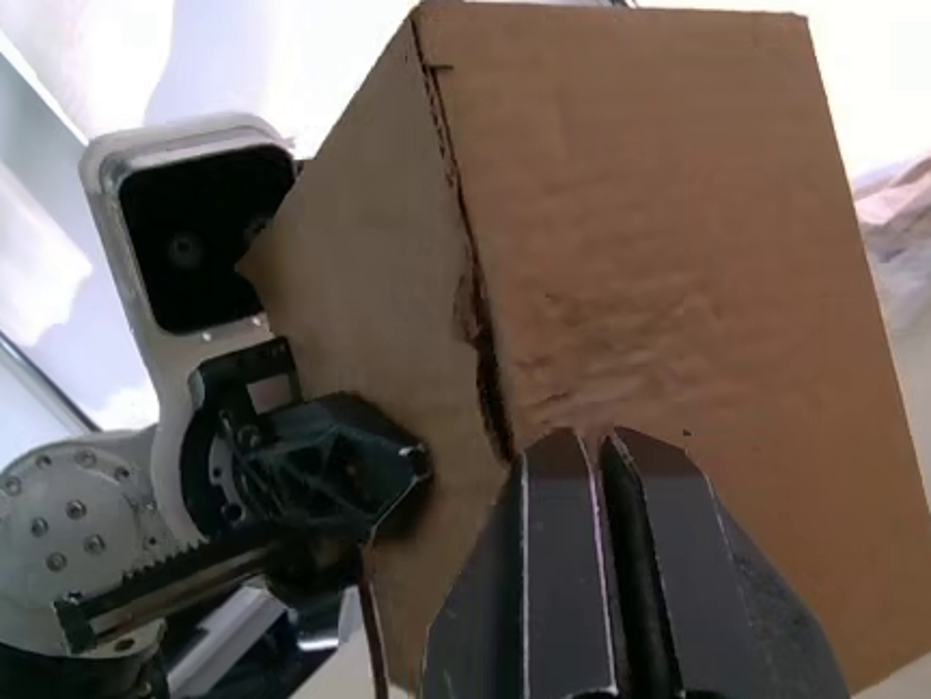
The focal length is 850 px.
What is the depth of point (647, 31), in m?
0.119
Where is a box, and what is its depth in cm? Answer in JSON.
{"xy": [567, 216], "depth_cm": 11.0}
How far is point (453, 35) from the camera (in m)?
0.105
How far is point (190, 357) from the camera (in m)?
0.209
